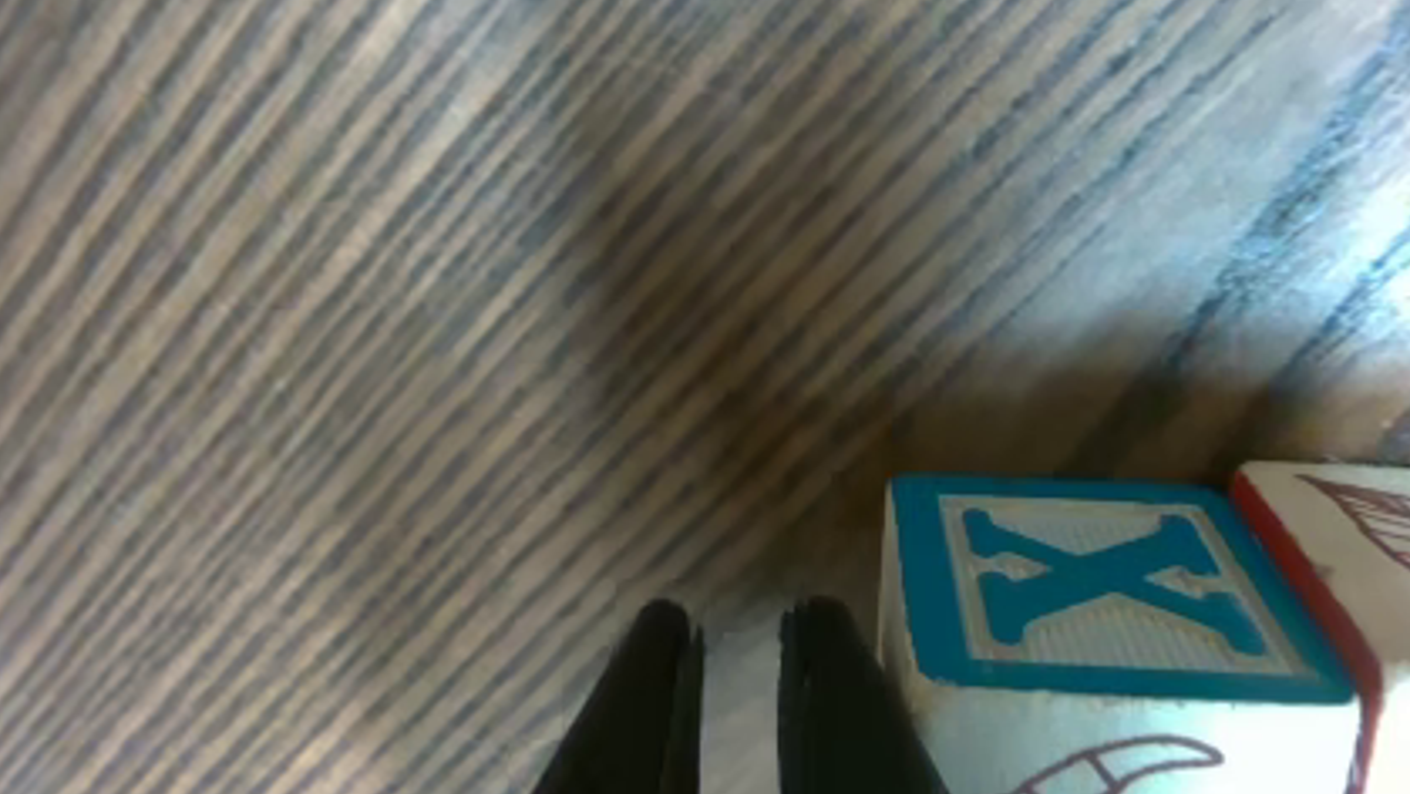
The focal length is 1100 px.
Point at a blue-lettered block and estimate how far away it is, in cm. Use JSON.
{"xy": [1108, 657], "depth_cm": 7.4}
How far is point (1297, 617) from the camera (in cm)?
7.9
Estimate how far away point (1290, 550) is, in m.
0.08
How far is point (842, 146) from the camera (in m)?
0.09
